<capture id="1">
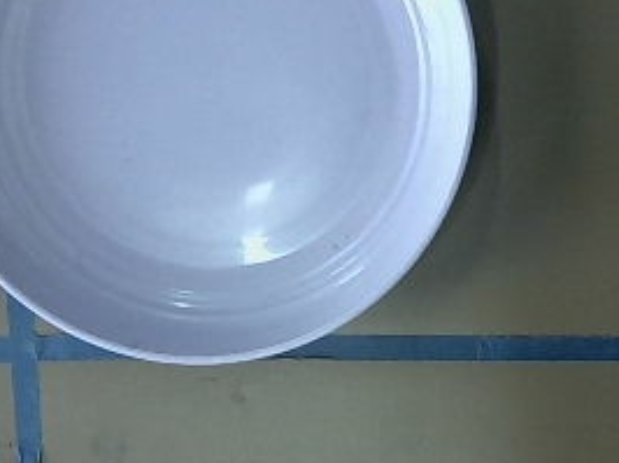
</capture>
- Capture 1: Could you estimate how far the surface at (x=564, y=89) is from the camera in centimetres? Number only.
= 39.0
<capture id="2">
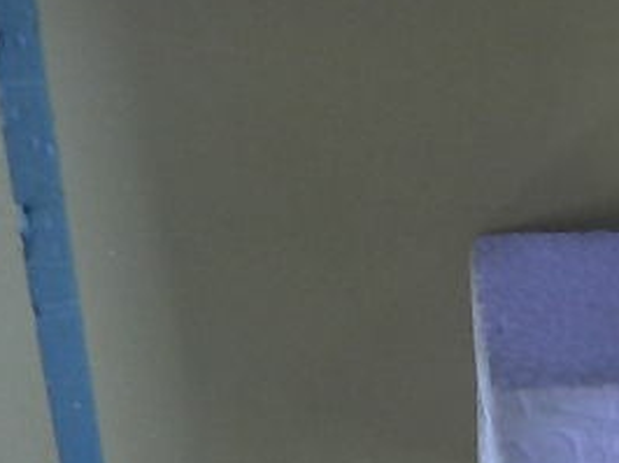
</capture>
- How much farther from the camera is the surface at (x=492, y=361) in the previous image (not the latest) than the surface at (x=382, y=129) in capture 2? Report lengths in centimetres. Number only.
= 18.4
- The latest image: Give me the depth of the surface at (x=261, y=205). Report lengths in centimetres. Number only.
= 23.1
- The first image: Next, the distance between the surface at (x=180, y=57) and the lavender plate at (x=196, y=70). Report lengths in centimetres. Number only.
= 0.8
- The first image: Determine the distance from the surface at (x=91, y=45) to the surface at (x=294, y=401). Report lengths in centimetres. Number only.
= 15.3
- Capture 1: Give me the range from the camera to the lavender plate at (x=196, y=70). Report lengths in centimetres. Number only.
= 41.0
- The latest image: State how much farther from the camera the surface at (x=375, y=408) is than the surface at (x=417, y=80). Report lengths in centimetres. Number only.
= 3.3
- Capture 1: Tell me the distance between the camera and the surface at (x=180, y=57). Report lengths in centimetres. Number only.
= 41.1
